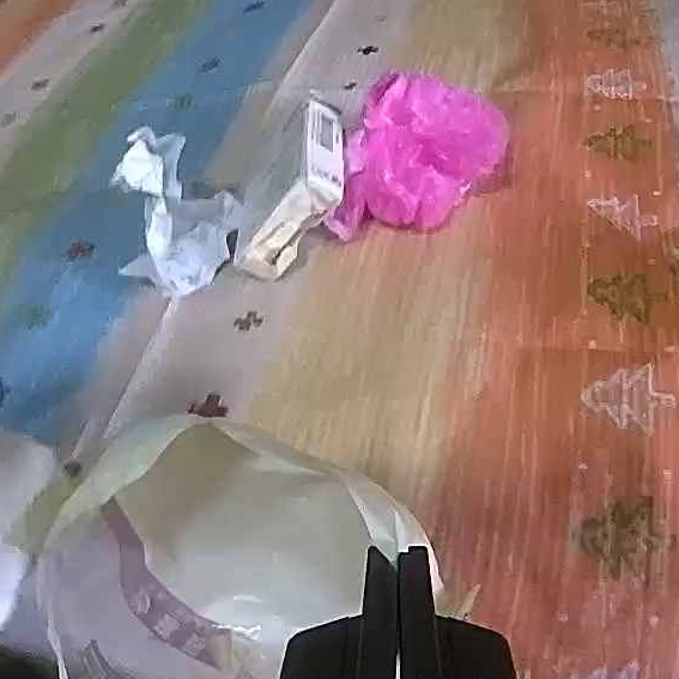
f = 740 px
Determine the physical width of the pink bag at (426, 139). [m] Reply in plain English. About 0.074 m across.
